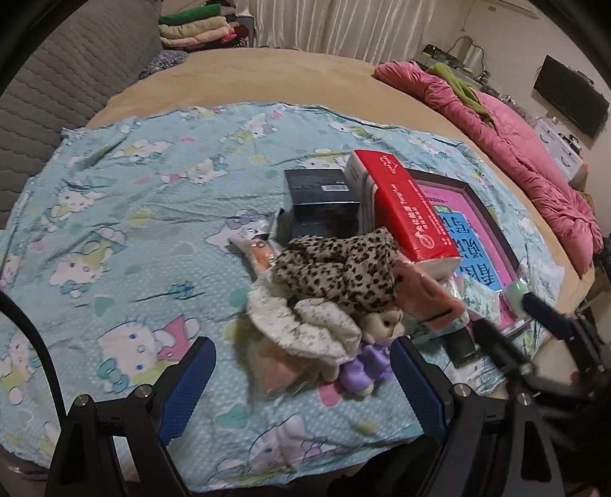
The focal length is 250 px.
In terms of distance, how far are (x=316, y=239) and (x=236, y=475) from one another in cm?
24.1

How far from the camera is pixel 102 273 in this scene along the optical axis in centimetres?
22.0

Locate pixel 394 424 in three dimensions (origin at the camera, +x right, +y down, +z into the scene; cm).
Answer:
(9.1, 17.4, 18.7)

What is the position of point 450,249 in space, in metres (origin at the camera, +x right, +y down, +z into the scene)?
(0.143, -0.002, 0.212)

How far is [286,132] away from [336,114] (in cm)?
17.9

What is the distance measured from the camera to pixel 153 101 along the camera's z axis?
0.53 meters

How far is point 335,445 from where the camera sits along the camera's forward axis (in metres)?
0.17

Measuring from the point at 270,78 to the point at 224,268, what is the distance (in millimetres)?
769

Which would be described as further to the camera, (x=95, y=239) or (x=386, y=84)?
(x=386, y=84)

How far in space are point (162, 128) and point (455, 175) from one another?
0.69 meters

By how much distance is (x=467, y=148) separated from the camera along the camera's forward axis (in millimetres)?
613

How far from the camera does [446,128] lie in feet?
2.44

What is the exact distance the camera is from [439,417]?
0.188 ft

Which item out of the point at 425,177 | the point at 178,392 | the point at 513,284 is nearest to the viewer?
the point at 178,392

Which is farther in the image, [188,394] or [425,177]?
[425,177]

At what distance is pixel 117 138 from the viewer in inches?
14.81

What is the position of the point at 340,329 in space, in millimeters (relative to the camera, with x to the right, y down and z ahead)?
(26, 60, 173)

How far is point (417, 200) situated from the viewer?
0.25 meters

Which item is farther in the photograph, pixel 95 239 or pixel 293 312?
pixel 95 239

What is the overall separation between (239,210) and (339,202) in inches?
5.40

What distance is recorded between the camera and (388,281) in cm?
17.5

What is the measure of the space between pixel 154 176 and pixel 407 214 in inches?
14.56

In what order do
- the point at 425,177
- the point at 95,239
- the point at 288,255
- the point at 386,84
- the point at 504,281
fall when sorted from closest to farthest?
the point at 288,255 → the point at 95,239 → the point at 504,281 → the point at 425,177 → the point at 386,84
